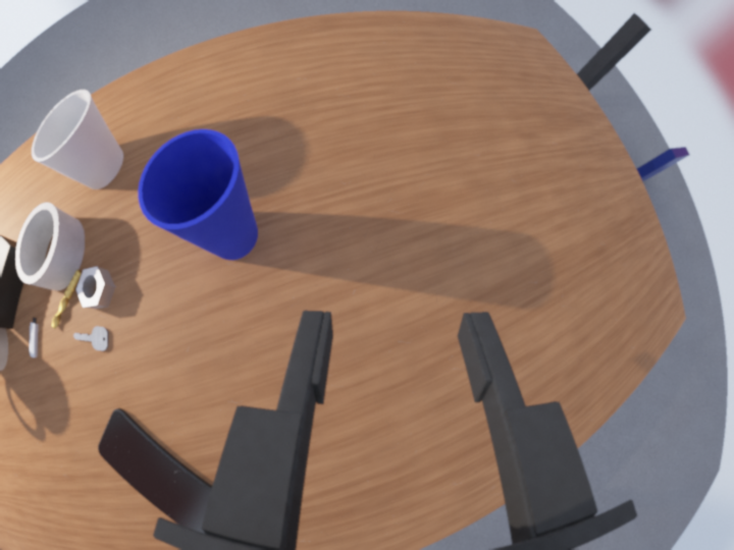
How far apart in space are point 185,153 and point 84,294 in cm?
19.5

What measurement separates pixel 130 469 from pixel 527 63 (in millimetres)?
817

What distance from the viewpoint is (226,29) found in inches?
51.86

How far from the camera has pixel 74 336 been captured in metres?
0.207

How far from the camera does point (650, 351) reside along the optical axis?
1.035 ft

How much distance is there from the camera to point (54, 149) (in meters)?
0.178

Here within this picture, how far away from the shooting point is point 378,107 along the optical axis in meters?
0.313

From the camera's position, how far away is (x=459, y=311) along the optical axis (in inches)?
10.93

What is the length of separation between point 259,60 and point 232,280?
0.297 metres

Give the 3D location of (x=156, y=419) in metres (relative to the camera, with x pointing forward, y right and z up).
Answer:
(0.213, -0.202, -0.139)

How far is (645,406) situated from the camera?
1236 mm

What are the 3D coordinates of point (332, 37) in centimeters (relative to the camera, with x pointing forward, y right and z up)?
(33.3, -4.9, 34.4)

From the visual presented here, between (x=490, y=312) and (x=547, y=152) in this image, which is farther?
(x=547, y=152)

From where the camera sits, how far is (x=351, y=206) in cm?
28.2

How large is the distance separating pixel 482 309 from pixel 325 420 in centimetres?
18.4

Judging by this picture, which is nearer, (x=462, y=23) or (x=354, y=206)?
(x=354, y=206)

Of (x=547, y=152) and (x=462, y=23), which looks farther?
(x=462, y=23)
